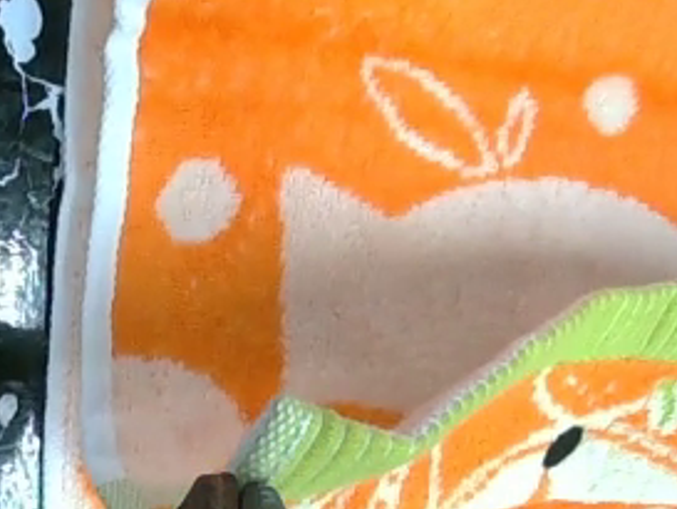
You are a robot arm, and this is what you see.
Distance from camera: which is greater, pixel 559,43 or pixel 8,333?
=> Pixel 559,43
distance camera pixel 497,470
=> 226mm
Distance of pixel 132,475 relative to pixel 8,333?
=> 39mm
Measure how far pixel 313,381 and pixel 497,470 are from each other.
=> 49mm
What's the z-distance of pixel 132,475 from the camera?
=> 199mm
